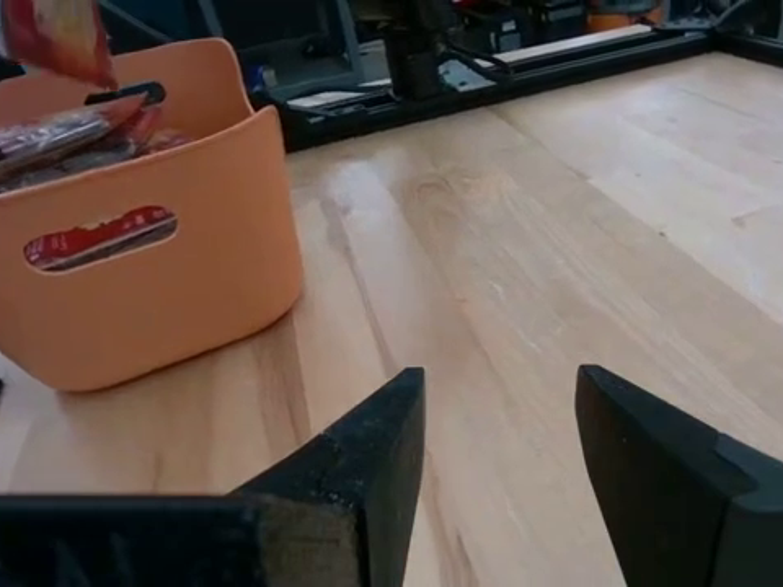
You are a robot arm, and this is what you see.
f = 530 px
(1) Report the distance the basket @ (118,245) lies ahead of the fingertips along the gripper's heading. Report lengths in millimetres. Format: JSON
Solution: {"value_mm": 132}
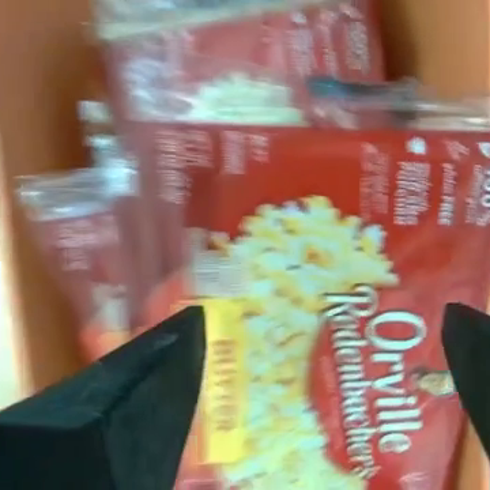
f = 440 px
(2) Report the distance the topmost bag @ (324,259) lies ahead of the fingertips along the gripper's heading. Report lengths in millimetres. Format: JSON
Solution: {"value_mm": 30}
